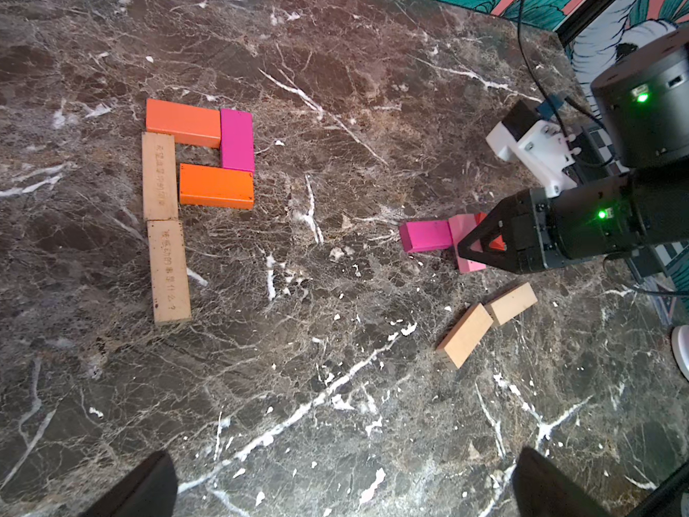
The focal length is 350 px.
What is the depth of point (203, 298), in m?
0.28
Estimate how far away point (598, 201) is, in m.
0.27
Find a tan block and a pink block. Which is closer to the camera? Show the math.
Tan block: at (165, 231), depth ≈ 27.1 cm
Pink block: at (234, 121), depth ≈ 32.5 cm
Comparison: 27.1 < 32.5
Answer: tan block
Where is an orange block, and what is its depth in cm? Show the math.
Position in the image: (190, 123)
Endpoints: (180, 143), (186, 105)
Size in the image = sqrt((186 - 180)^2 + (143 - 105)^2) = 38 px
Actual size ≈ 3.4 cm
Depth = focal length * actual size / size in the image = 350 * 3.4 / 38 = 31.3 cm
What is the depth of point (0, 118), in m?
0.26
